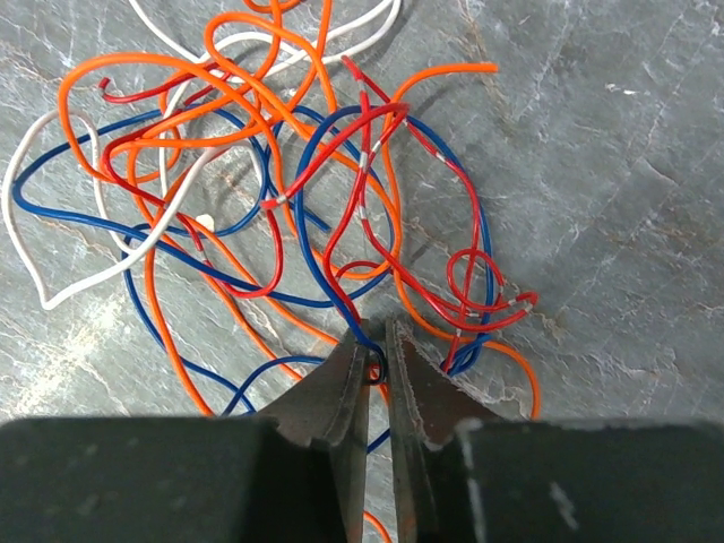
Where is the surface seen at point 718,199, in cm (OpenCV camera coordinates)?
(9.4, -1.9, 12.4)

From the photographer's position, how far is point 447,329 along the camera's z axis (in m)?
0.149

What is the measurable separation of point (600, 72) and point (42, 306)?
0.651ft

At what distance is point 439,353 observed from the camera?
5.97 inches

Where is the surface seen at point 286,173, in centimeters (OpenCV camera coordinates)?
(-2.2, -2.9, 14.8)

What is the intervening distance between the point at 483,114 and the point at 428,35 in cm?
2.6

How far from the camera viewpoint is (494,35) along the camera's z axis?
12.7 centimetres

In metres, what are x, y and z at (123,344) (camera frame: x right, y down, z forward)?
(-0.085, 0.026, 0.179)

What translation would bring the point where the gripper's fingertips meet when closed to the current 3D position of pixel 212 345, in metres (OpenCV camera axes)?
(-0.056, 0.008, 0.021)

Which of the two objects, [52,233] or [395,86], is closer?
[395,86]

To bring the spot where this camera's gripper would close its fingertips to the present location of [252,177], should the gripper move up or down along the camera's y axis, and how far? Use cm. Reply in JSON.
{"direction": "up", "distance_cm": 4.7}

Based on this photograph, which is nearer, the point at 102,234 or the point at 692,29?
the point at 692,29

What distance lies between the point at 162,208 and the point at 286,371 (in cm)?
6.7

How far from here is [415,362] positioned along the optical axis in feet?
0.347

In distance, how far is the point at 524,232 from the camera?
0.137 m

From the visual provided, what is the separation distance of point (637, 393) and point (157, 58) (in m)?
0.173

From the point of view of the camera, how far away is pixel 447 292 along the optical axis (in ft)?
0.481

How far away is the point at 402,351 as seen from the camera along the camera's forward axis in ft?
0.372

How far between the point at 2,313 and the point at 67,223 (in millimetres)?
50

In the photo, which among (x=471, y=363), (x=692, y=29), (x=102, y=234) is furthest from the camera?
(x=102, y=234)

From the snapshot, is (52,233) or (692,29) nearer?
(692,29)

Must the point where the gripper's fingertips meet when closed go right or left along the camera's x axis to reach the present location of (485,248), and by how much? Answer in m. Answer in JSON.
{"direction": "right", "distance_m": 0.030}

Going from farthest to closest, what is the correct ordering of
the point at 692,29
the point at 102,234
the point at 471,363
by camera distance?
the point at 102,234 → the point at 471,363 → the point at 692,29

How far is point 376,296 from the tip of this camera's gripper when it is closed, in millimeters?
10

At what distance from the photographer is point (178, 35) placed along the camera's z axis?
146mm

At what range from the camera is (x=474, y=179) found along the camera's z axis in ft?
0.449

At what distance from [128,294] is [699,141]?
0.594ft
